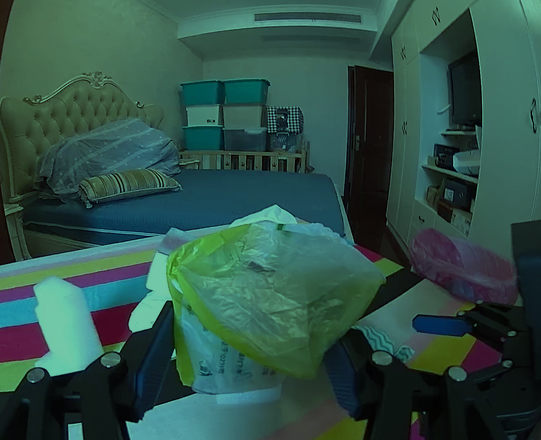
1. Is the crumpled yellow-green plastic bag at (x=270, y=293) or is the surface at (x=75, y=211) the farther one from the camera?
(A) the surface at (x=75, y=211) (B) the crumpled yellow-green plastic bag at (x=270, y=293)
(A) the surface at (x=75, y=211)
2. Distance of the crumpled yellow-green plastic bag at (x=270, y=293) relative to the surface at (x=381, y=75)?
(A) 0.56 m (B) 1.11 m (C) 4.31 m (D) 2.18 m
(C) 4.31 m
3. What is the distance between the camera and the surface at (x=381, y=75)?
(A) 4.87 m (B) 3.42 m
(B) 3.42 m
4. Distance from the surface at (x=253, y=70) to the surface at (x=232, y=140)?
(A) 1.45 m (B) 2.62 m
(A) 1.45 m
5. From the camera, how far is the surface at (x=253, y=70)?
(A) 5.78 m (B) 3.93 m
(B) 3.93 m
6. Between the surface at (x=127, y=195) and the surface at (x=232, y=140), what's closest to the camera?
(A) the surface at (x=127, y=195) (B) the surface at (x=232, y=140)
(A) the surface at (x=127, y=195)
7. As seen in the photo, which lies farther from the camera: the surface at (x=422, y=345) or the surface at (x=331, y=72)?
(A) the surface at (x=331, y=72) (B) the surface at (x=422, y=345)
(A) the surface at (x=331, y=72)
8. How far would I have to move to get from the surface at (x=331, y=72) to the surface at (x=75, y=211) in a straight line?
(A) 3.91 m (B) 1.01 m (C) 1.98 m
(A) 3.91 m
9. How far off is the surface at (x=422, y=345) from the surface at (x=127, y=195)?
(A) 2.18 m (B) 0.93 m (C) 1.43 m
(C) 1.43 m
